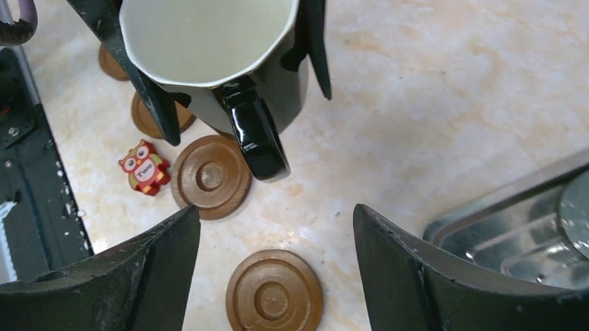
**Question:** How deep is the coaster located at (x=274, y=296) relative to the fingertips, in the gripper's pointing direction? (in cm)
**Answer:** About 4.9 cm, forward only.

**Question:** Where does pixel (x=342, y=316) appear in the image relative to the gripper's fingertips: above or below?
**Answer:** Pixel (x=342, y=316) appears below the gripper's fingertips in the image.

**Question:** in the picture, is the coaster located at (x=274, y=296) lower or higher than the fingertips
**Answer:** The coaster located at (x=274, y=296) is lower in the picture.

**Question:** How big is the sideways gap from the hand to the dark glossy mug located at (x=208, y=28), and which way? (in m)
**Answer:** 0.030 m left, approximately.

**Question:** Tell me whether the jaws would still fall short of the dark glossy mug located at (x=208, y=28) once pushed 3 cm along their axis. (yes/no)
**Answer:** yes

